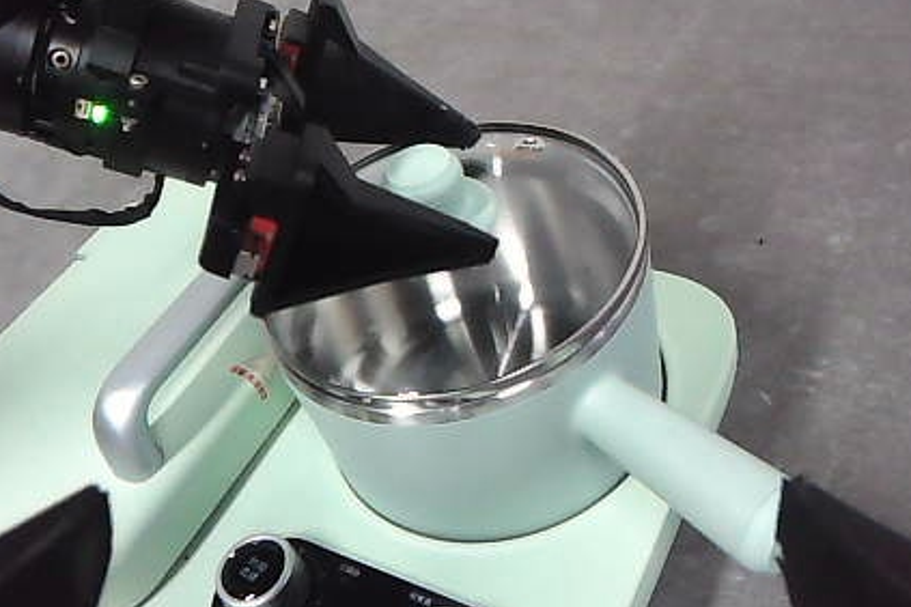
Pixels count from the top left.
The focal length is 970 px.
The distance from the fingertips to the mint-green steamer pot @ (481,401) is 20.8 cm.
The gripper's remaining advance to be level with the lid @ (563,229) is 28.4 cm.
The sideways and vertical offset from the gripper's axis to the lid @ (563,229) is 5.0 cm right and 5.5 cm down.
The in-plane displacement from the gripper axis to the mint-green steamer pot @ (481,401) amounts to 1.2 cm right and 8.6 cm down.
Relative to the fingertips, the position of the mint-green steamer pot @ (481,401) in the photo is higher.
